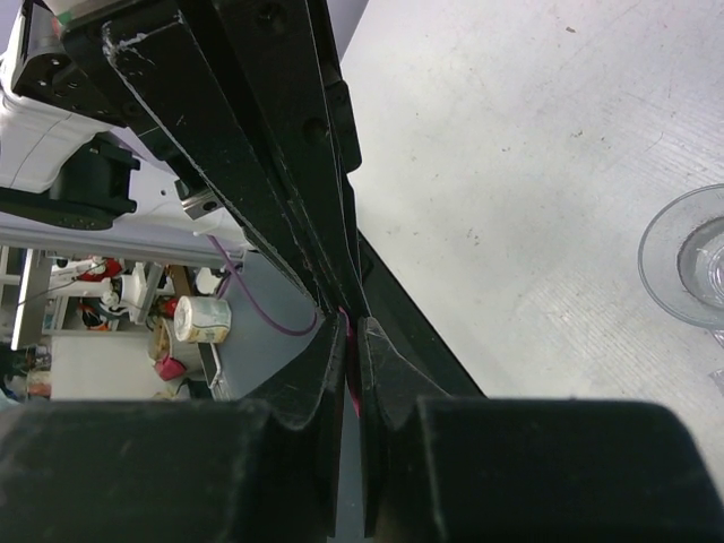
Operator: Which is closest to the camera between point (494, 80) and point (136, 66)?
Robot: point (136, 66)
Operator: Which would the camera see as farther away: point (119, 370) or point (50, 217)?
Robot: point (119, 370)
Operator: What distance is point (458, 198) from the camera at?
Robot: 543 mm
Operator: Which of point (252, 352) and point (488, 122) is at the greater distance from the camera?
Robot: point (252, 352)
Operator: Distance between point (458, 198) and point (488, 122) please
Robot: 93 mm
